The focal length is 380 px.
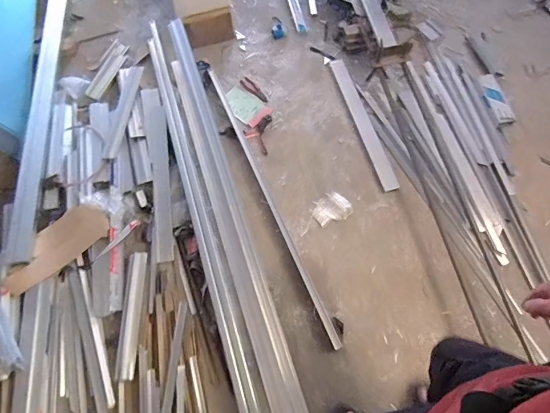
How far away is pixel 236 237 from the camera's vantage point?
4.553 feet

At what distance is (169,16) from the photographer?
1834 mm

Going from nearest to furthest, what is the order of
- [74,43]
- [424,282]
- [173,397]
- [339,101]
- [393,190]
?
[173,397] → [424,282] → [393,190] → [339,101] → [74,43]

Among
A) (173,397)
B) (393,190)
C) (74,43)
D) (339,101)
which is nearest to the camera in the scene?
(173,397)

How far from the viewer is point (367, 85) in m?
1.65

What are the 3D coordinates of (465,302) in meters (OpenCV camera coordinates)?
(0.651, 0.326, 1.295)

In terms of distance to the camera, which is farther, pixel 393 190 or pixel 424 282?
pixel 393 190

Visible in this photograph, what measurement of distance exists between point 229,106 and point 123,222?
0.66 metres

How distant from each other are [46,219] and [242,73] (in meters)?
1.02

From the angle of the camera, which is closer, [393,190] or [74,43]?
[393,190]

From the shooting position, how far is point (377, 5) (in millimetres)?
1600

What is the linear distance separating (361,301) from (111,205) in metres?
1.01

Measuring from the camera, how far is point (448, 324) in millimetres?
1273

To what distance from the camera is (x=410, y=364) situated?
1.23 metres

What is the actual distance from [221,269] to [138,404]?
49.2 cm

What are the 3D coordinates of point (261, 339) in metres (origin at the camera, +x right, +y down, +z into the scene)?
(-0.046, 0.442, 1.260)

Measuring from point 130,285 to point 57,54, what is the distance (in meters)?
1.21

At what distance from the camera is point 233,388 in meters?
1.22

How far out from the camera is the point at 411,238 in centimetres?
139.1

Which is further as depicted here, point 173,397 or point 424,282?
point 424,282

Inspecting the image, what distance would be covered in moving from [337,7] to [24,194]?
5.134ft

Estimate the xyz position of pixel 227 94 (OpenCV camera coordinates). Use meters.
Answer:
(-0.209, -0.498, 1.688)

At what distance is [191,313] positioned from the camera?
1.29 metres
